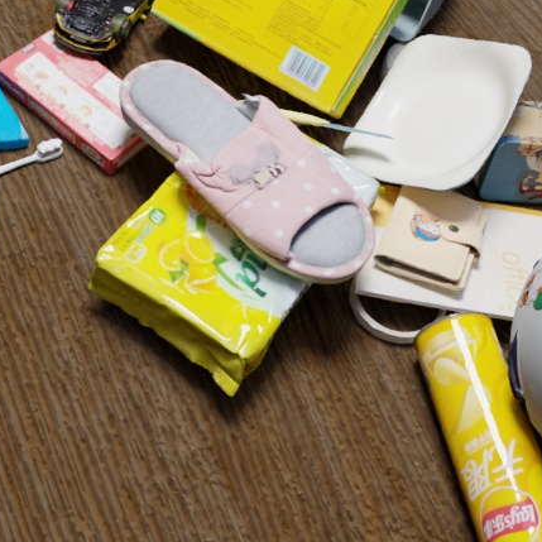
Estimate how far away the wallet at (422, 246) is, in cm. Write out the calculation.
Edges: (386, 221), (479, 251)
Real size: about 8.6 cm
Size in the image = sqrt((479 - 386)^2 + (251 - 221)^2) = 98 px
Focal length: about 1160 px
Distance = focal length * real size / size in the image = 1160 * 8.6 / 98 = 101.8 cm
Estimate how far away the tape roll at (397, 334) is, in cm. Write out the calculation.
Edges: (349, 283), (447, 315)
Real size: about 8.9 cm
Size in the image = sqrt((447 - 349)^2 + (315 - 283)^2) = 103 px
Distance = focal length * real size / size in the image = 1160 * 8.9 / 103 = 100.2 cm
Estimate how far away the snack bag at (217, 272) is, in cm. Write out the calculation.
Edges: (320, 143), (168, 341)
Real size: about 21.3 cm
Size in the image = sqrt((320 - 168)^2 + (341 - 143)^2) = 250 px
Distance = focal length * real size / size in the image = 1160 * 21.3 / 250 = 98.8 cm
